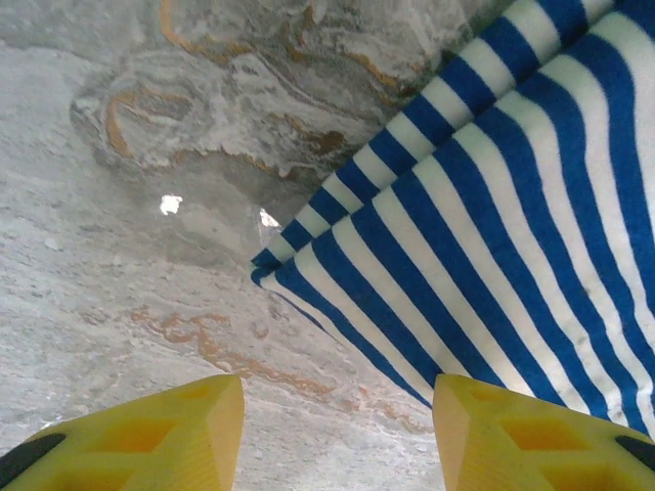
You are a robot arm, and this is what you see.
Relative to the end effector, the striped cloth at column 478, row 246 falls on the right.
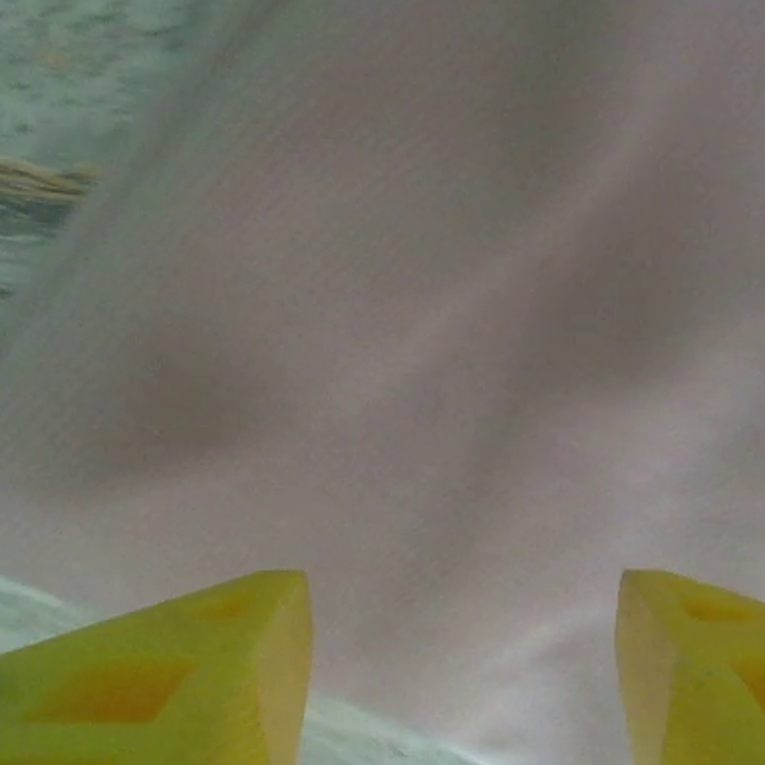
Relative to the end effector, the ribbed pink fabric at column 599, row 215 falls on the right.
